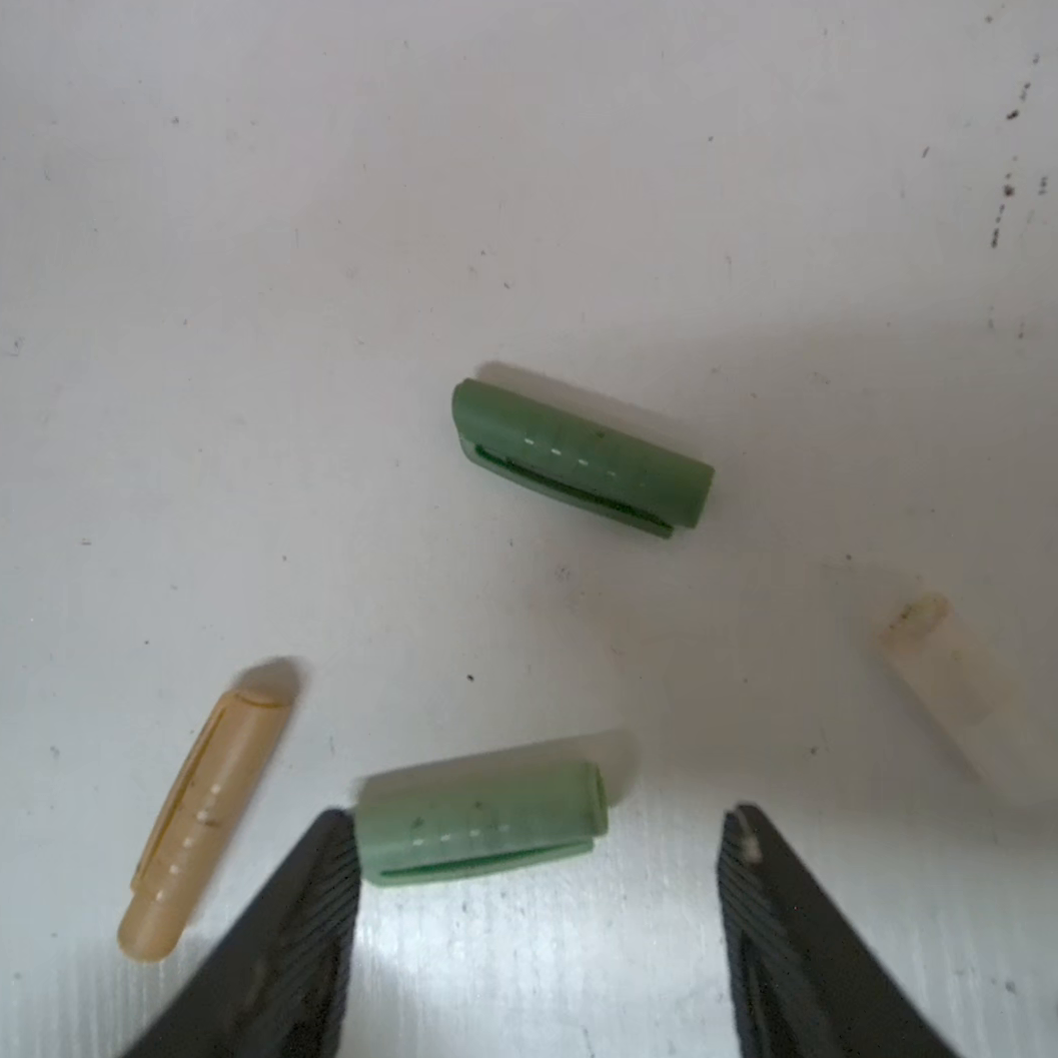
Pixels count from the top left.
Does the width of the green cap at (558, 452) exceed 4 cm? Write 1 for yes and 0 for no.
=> 0
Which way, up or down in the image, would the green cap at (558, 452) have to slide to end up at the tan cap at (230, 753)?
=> down
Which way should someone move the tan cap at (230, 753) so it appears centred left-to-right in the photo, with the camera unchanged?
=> right
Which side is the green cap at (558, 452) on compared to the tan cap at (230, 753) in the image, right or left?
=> right
